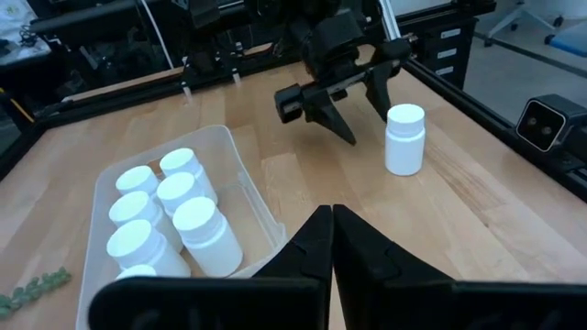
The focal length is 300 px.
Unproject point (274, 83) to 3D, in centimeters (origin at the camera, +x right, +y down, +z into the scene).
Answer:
(-4.2, -16.6, 58.7)

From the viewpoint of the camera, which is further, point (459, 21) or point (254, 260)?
point (459, 21)

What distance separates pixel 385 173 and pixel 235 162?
176 mm

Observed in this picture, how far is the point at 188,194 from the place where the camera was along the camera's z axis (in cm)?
26.4

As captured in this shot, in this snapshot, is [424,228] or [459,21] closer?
[424,228]

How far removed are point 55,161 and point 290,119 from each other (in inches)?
16.76

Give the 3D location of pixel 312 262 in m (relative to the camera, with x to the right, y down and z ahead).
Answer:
(0.003, 0.020, 0.064)

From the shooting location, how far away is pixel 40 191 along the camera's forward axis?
0.443 meters

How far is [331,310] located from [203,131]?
22.5 centimetres

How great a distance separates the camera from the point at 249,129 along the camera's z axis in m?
0.468

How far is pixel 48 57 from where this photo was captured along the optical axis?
5.016ft

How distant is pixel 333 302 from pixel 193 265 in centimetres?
14.2

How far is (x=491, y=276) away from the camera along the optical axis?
0.231 metres

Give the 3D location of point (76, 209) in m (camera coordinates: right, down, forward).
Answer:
(-0.295, 0.056, 0.394)

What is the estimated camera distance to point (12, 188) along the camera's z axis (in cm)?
46.4

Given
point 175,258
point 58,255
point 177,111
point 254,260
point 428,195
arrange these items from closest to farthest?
1. point 175,258
2. point 254,260
3. point 428,195
4. point 58,255
5. point 177,111

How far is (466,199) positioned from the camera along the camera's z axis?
11.51 inches

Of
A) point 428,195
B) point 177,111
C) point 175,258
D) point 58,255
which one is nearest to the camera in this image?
point 175,258

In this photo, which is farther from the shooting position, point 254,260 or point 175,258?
point 254,260

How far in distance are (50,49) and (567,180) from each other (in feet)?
4.056

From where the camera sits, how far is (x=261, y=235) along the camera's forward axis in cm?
30.4

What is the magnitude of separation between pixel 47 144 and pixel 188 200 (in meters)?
0.493

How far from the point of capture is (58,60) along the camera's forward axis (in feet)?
5.628
